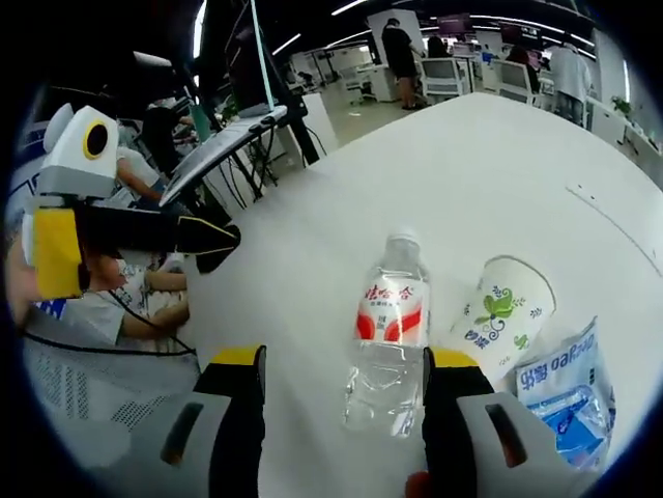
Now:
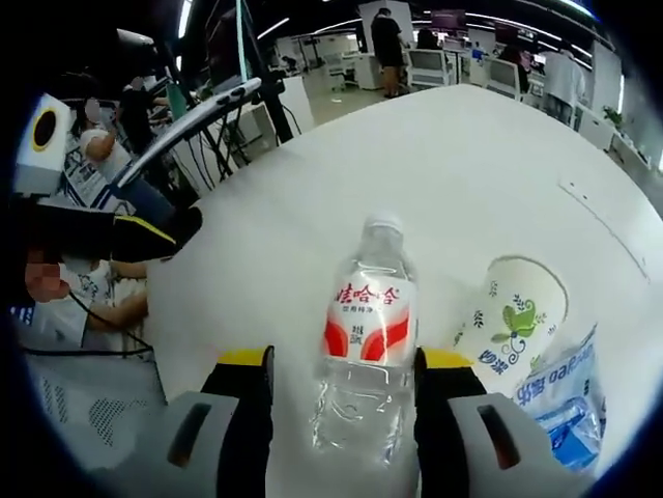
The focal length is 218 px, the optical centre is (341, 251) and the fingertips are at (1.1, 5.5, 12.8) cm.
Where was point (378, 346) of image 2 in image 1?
[396, 330]
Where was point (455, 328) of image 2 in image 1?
[457, 317]
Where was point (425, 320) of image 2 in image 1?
[436, 312]
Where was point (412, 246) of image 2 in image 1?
[428, 254]
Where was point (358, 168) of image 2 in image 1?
[380, 187]
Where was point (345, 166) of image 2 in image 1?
[368, 185]
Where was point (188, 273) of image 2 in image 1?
[229, 285]
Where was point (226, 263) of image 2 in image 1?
[265, 275]
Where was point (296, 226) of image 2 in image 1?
[326, 241]
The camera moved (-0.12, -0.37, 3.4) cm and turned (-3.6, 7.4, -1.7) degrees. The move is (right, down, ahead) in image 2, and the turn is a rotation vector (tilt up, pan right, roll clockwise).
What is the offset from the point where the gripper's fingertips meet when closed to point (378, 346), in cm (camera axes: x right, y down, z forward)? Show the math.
Same point in image 1: (396, 330)
Lens distortion: small
Without the rotation = (396, 330) rotated by (3.6, -7.4, 1.7) degrees = (364, 314)
Disparity in y = 314 - 346 = -32 px
Pixels from centre = 314 - 251 = 63 px
Depth = (focal length * move down - pixels from centre * move ahead) / disparity = (218 * (-0.37) - 63 * 3.4) / (-32) = (-80.66 - 214.2) / (-32) = -294.86 / (-32) = 9.2 cm
Right of the camera ≈ 1.7 cm
Down from the camera ≈ 4.3 cm
Offset = (right, down, depth) - fingertips = (1.7, 4.3, 9.2) - (1.1, 5.5, 12.8) = (0.6, -1.2, -3.6) cm
Would closing now pinch that exact spot? maybe
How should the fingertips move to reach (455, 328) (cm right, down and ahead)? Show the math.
Same point in image 1: (457, 317)
Lens distortion: too large to triangulate
Depth ≈ 14.1 cm
Right of the camera ≈ 8.5 cm
Down from the camera ≈ 5.7 cm
Offset = (right, down, depth) - fingertips = (8.5, 5.7, 14.1) - (1.1, 5.5, 12.8) = (7.4, 0.2, 1.3) cm
Would closing now pinch that exact spot? no
